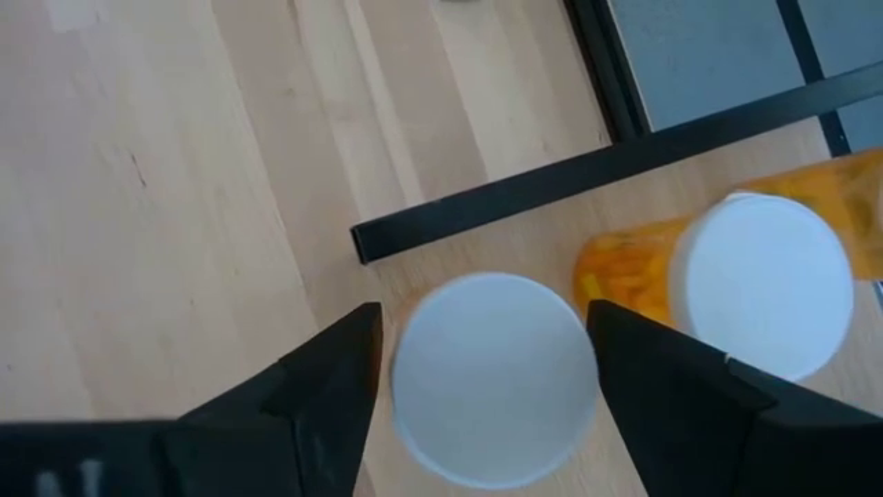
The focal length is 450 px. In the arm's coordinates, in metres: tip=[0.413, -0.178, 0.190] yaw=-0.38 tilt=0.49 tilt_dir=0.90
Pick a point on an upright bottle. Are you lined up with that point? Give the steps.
Upright bottle: pixel (495, 376)
Spot straight below the gripper: (486, 321)
Error right in the picture: about -0.003 m
Error up in the picture: about -0.010 m
Picture right, in the arm's axes = (cos(yaw), sin(yaw)) = (cos(-0.38), sin(-0.38)) = (0.929, -0.371)
Picture up, in the arm's axes = (-sin(yaw), cos(yaw)) = (0.371, 0.929)
Move = error right * picture right + error up * picture up = -0.003 * (0.929, -0.371) + (-0.010) * (0.371, 0.929) = (-0.006, -0.008) m
Goal = tip + move = (0.413, -0.178) + (-0.006, -0.008) = (0.407, -0.186) m
Distance to move = sqrt((-0.006)^2 + (-0.008)^2) = 0.010 m
Lined up (within 0.02 m)? 0.010 < 0.02, so yes
